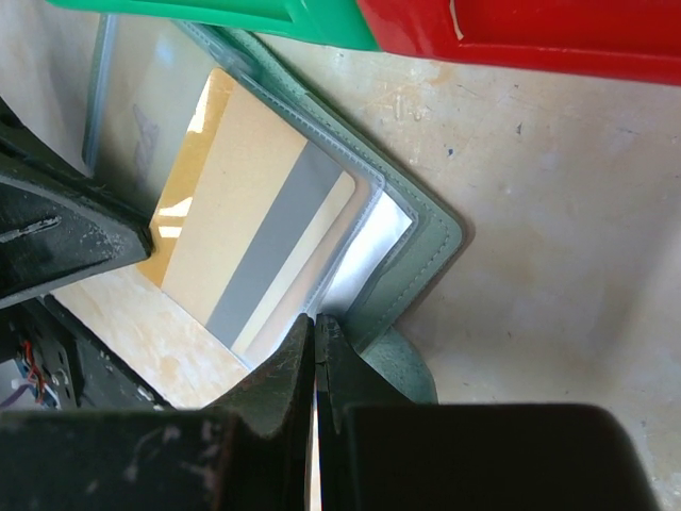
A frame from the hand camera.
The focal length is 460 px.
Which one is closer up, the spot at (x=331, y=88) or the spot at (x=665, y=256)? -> The spot at (x=665, y=256) is closer to the camera.
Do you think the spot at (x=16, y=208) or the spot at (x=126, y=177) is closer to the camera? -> The spot at (x=16, y=208) is nearer the lens.
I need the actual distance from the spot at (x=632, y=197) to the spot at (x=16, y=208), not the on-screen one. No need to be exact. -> They're about 191 millimetres apart.
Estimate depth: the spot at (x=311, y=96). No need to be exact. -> Maybe 127 millimetres.
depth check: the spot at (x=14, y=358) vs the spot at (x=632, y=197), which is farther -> Probably the spot at (x=14, y=358).
